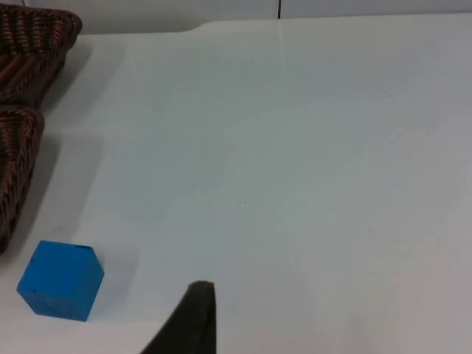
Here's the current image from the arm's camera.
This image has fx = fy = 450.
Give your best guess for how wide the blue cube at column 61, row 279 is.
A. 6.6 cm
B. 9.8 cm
A.

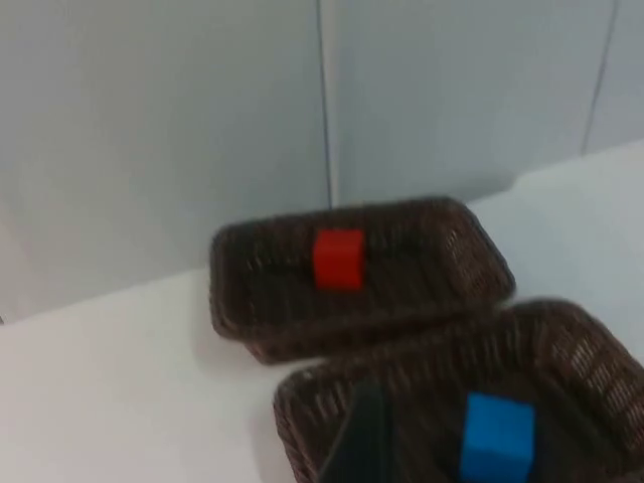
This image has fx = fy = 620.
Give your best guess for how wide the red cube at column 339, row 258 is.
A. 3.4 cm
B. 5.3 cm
B.

